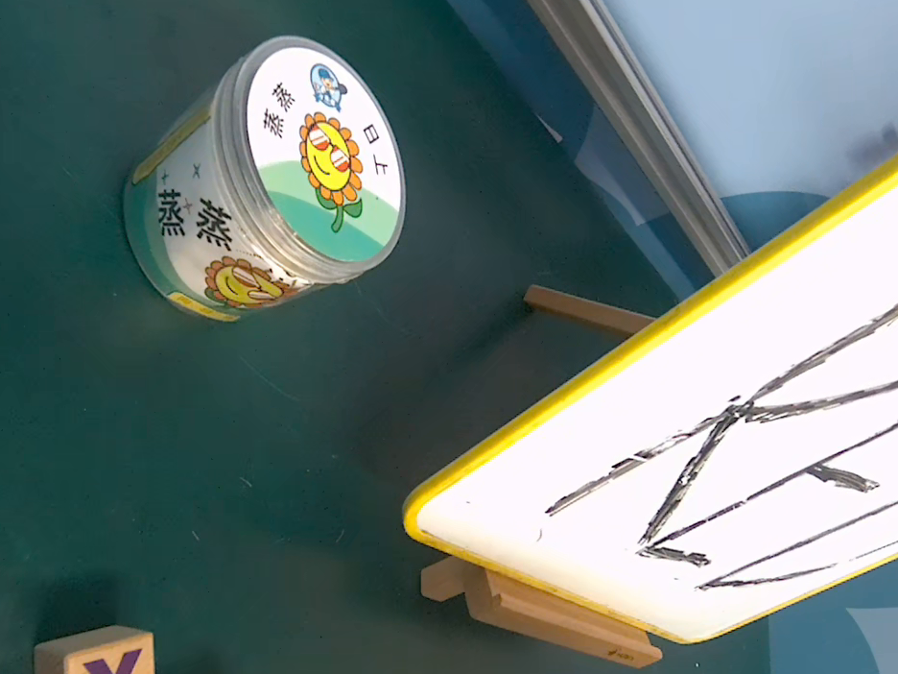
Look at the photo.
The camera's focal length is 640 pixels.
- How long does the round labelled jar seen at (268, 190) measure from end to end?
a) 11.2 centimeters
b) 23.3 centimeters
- a
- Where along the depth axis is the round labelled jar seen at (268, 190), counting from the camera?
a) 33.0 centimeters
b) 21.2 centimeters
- b
